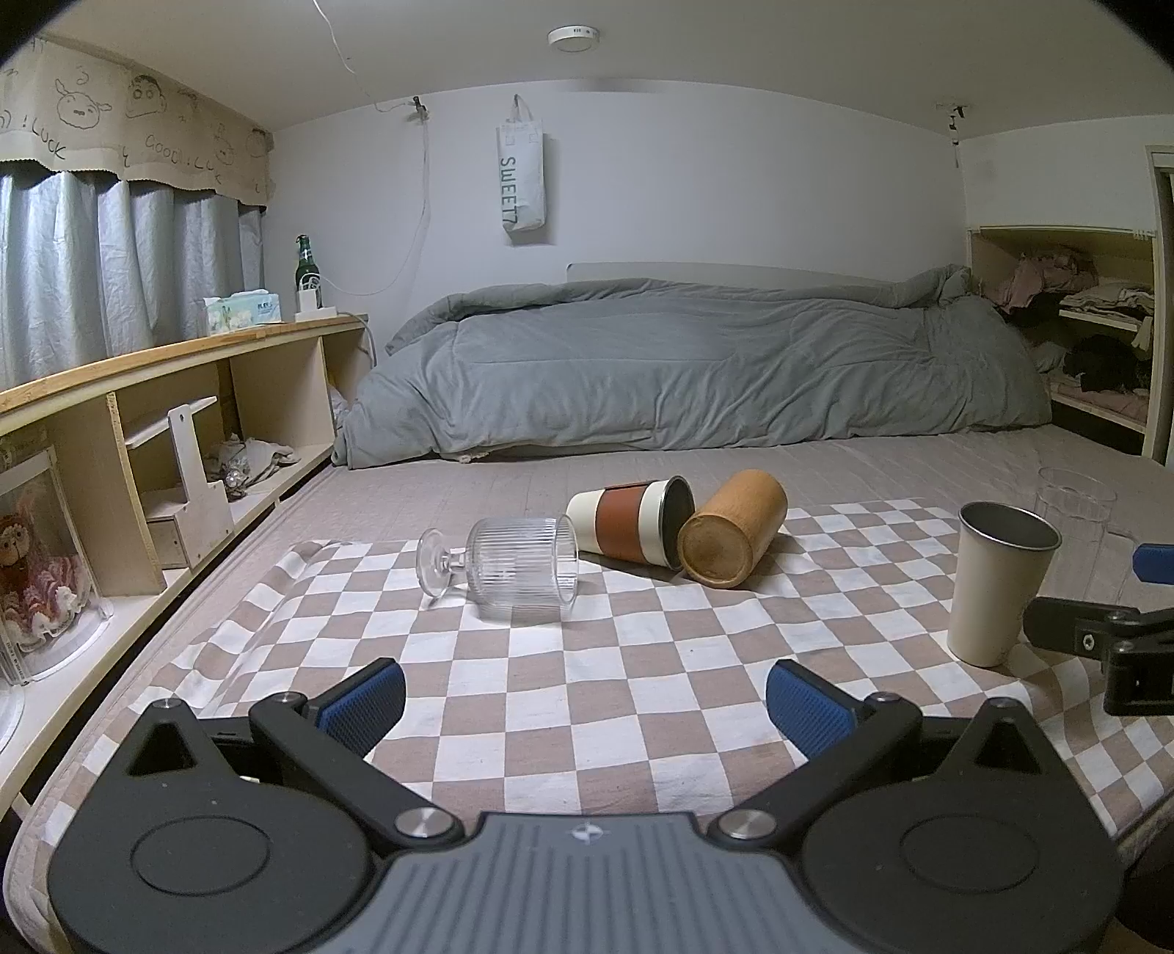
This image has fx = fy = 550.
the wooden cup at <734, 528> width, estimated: 6.6 centimetres.
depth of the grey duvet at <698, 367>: 114.8 centimetres.
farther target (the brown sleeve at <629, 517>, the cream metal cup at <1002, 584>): The brown sleeve.
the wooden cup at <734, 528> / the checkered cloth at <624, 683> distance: 15.9 centimetres.
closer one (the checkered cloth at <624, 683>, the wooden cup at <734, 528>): The checkered cloth.
